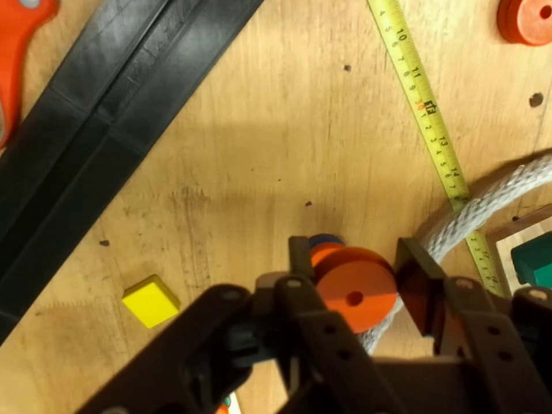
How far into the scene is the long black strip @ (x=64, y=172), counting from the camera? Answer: ~260 millimetres
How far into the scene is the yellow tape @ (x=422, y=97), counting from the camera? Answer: ~270 millimetres
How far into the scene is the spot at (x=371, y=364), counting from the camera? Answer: ~85 millimetres
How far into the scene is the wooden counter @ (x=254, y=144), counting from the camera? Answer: ~274 millimetres
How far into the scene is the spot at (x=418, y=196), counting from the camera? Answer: ~301 millimetres
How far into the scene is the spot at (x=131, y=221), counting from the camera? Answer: ~288 millimetres
